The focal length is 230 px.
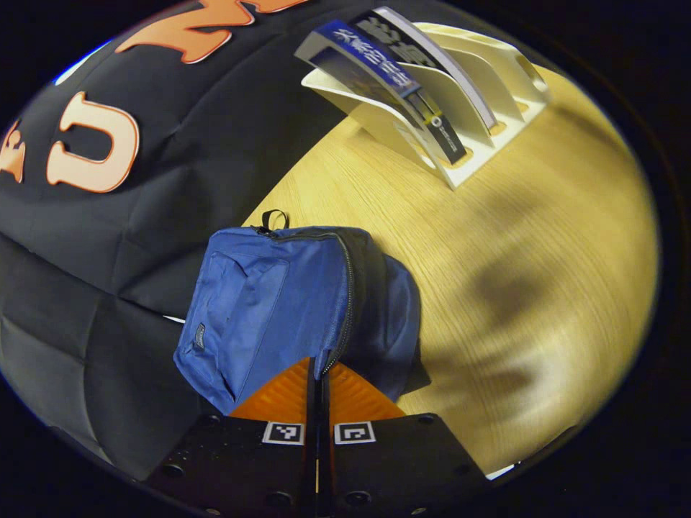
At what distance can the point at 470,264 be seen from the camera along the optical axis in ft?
0.683

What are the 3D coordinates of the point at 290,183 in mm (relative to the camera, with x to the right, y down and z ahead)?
(-132, -217, 534)

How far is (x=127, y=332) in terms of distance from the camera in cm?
46.0

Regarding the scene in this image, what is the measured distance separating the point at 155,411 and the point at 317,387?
0.785 meters

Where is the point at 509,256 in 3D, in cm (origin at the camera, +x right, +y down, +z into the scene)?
(16.2, -0.4, 18.2)

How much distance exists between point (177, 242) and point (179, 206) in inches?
5.52

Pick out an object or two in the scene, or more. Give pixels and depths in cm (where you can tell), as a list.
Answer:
- blue schoolbag (270,301): 26.5 cm
- wooden table (513,237)
- blue book (384,80)
- white bookshelf (500,101)

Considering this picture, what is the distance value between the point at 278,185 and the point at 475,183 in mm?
503

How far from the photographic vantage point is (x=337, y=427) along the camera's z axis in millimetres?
62

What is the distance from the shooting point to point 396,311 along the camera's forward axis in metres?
0.198

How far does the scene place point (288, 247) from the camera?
288 millimetres

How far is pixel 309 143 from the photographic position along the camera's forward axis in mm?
512

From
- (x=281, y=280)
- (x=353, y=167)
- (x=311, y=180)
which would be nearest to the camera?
(x=281, y=280)

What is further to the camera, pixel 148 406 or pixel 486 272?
pixel 148 406

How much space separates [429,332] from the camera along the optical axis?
208 millimetres

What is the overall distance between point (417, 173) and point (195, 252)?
67.4cm

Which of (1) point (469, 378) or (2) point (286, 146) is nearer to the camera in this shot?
(1) point (469, 378)

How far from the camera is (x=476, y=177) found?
227 millimetres
